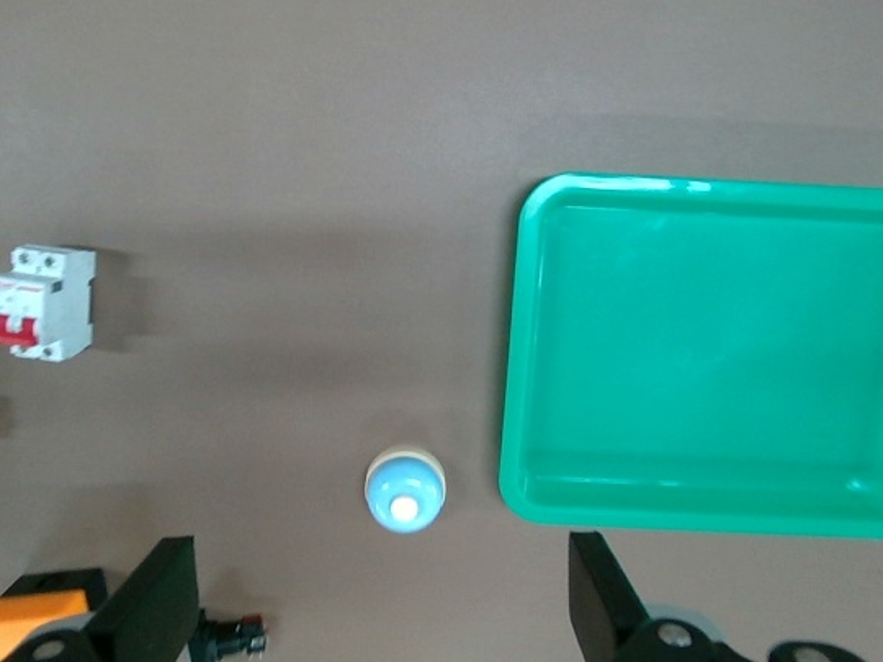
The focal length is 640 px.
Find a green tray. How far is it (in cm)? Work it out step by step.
Pixel: (726, 348)
Opposite edges: (718, 530), (735, 182)
Size in pixels = √((735 - 718)² + (530 - 182)²) = 348 px
Physical size ≈ 26.4 cm
Distance = focal length × physical size / size in pixels = 640 × 26.4 / 348 = 48.6 cm
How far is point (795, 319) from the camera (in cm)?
47.9
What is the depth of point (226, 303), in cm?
47.9
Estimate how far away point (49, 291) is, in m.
0.42
